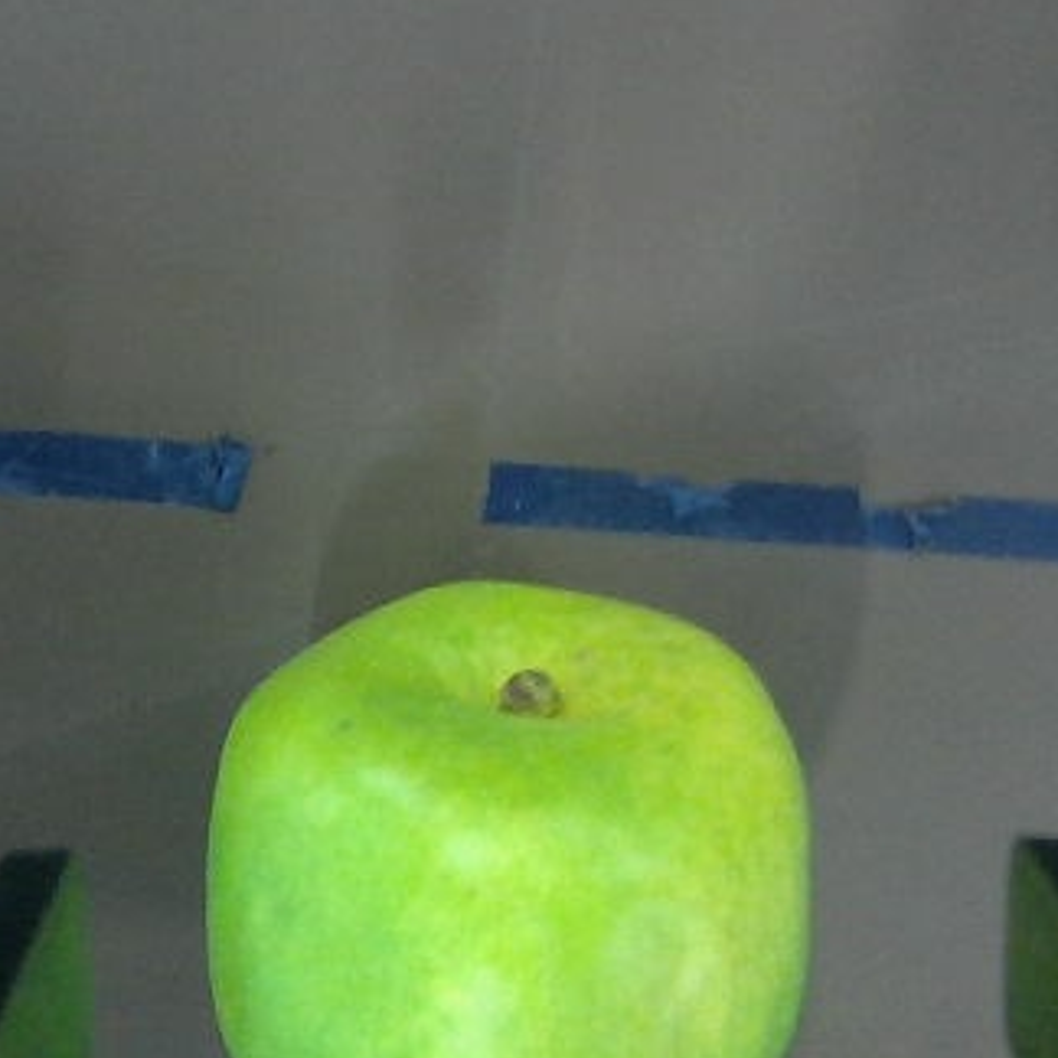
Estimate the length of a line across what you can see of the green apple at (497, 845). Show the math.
Actual span ≈ 7.4 cm
Edges: (210, 845), (808, 845)
Span in pixels = 808 - 210 = 598 px
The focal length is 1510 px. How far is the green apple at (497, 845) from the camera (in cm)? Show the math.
Distance = focal length * actual span / span in pixels = 1510 * 7.4 / 598 = 18.7 cm
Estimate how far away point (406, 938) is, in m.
0.170
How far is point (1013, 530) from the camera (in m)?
0.238
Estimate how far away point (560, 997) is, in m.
0.167
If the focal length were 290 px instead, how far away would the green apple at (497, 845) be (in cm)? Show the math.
Distance = focal length * actual span / span in pixels = 290 * 7.4 / 598 = 3.6 cm
